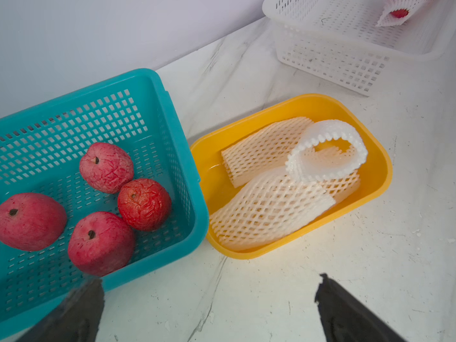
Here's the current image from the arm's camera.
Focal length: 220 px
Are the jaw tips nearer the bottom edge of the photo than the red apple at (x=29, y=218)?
Yes.
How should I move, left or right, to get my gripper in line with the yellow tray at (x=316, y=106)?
Right, no doubt.
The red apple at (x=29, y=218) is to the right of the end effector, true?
no
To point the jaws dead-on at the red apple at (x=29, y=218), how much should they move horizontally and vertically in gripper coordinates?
It's 23.5 cm left and 9.0 cm down in the gripper's frame.
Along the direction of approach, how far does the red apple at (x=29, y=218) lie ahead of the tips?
Around 15.7 cm forward.
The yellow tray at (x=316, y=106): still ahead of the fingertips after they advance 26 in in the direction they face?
no
